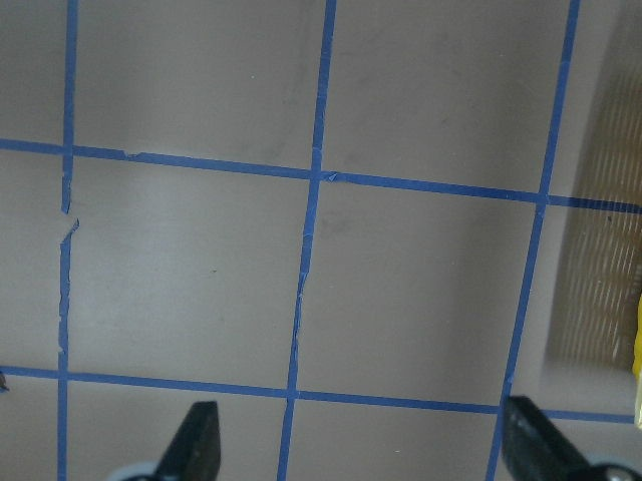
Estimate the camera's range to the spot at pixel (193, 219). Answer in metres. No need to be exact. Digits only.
0.47
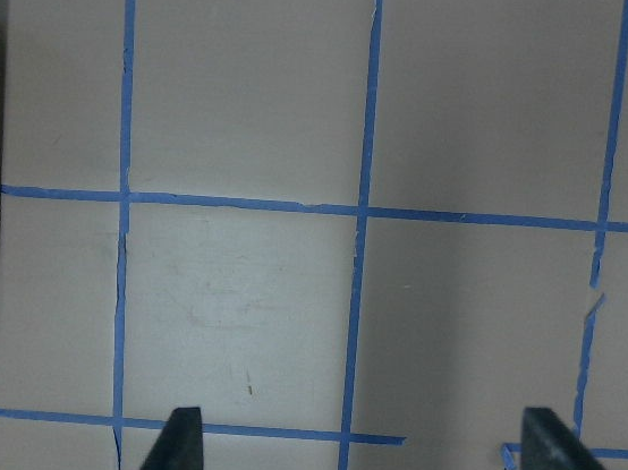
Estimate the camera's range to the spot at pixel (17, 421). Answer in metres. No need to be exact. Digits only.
0.56
